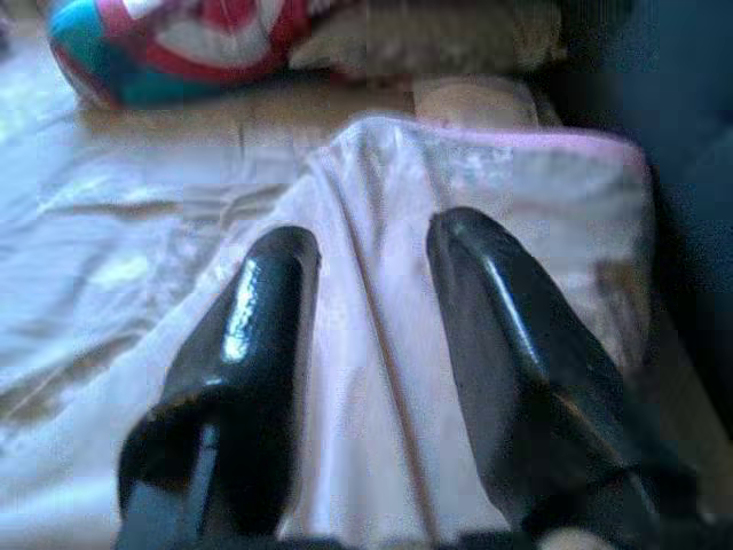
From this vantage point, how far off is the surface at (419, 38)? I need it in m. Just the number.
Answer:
0.700
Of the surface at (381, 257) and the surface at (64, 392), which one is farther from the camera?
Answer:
surface at (64, 392)
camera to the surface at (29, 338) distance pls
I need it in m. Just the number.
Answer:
0.503
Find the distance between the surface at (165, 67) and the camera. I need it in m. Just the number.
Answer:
0.768
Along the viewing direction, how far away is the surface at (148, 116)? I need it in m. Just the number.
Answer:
0.827
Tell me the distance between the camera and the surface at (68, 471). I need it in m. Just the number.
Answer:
0.277
